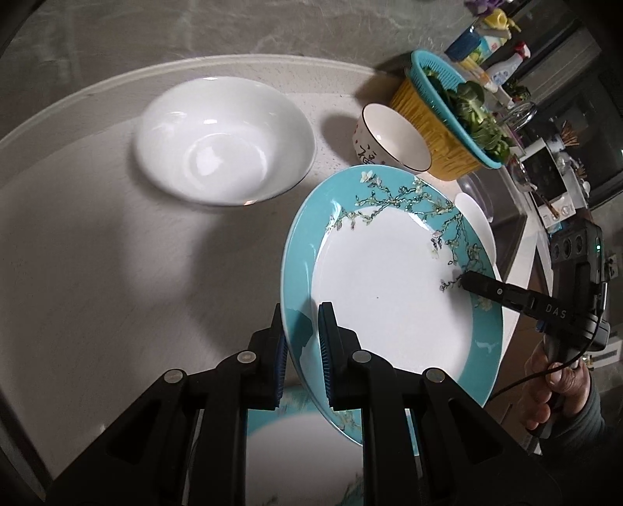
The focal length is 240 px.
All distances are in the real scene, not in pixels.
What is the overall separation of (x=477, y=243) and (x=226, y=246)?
0.802ft

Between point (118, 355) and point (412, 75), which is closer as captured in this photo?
point (118, 355)

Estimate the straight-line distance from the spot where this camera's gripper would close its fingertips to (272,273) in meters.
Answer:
0.10

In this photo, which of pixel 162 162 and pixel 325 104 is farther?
pixel 325 104

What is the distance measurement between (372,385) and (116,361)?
21.2 centimetres

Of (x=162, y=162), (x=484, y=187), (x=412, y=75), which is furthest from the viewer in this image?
(x=484, y=187)

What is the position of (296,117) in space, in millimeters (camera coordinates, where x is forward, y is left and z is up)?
(261, 13, 163)

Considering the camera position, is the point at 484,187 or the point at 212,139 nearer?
the point at 212,139

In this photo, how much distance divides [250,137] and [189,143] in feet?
0.24

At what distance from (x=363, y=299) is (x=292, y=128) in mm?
217

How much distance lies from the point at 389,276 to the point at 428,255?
0.05 m

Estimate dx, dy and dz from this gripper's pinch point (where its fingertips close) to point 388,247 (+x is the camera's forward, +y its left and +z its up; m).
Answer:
(0.057, -0.066, 0.039)

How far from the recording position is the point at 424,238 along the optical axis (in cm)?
20.3

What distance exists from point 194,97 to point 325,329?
26.2 cm

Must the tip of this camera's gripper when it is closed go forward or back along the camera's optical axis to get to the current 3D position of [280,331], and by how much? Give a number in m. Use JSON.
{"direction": "back", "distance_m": 0.035}

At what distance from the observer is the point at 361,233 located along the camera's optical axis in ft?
0.59

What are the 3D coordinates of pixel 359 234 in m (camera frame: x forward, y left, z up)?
(0.180, -0.039, 0.014)

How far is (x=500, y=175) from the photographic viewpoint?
79.3 cm

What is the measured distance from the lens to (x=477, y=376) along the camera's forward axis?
15.1 cm

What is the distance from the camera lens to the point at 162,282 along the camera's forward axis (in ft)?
0.61

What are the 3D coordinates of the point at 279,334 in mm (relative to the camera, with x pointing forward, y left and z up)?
(93, 11, -33)

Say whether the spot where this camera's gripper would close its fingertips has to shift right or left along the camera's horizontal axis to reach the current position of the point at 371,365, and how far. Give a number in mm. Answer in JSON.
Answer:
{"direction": "right", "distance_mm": 21}

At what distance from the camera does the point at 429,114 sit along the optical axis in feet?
1.06

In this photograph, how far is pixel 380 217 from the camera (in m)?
0.19

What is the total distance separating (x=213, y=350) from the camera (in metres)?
0.19

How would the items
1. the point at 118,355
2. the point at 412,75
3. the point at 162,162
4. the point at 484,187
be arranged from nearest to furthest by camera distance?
the point at 118,355
the point at 162,162
the point at 412,75
the point at 484,187

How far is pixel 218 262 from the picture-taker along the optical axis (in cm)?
21.1
